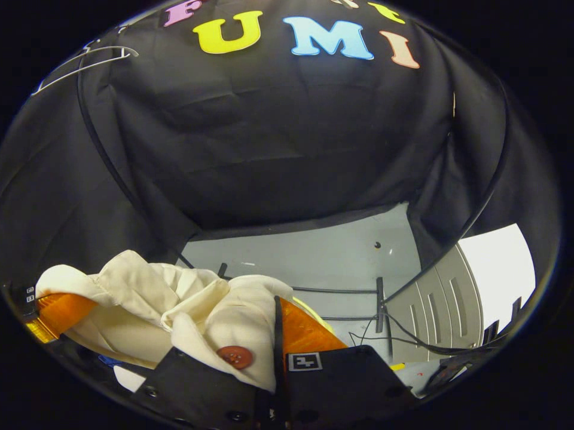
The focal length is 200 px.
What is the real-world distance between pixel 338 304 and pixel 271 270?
43.7cm

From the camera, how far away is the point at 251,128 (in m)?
0.712

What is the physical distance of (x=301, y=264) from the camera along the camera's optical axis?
1.046 metres

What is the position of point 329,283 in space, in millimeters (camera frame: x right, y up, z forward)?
(231, -412, 946)

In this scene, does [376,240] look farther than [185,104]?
Yes

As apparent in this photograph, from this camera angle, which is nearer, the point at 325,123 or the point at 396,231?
the point at 325,123

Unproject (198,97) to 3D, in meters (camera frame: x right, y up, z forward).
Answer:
(-0.338, 0.536, 0.564)

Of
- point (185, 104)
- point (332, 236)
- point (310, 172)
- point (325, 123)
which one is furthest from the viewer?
point (332, 236)

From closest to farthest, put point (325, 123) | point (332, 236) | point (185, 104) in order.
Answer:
1. point (185, 104)
2. point (325, 123)
3. point (332, 236)

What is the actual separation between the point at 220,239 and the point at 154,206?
51.6 cm

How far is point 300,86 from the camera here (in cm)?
58.8

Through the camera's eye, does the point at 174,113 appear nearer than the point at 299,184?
Yes

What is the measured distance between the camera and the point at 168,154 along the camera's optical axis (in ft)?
2.409

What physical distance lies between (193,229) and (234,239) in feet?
0.992

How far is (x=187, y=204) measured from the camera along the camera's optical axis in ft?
3.356

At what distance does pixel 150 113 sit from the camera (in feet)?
1.817

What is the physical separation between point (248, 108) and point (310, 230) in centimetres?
85.6

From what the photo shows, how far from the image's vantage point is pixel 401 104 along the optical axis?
0.632 metres

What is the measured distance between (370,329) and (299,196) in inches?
34.90

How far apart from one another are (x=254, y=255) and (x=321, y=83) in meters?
1.088

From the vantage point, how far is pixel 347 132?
0.765 metres

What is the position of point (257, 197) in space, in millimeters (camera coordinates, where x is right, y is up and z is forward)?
(-161, 106, 1030)

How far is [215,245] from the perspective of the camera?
47.71 inches
